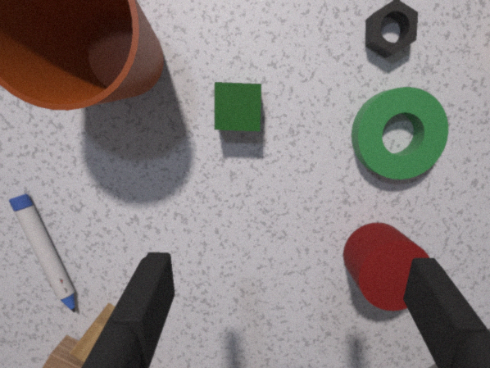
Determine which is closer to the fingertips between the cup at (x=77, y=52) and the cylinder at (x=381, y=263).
The cylinder
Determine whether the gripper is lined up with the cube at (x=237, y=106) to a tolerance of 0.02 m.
No
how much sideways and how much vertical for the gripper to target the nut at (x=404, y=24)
0.091 m right, then 0.086 m up
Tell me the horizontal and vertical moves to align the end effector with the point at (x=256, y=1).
0.017 m left, then 0.101 m up
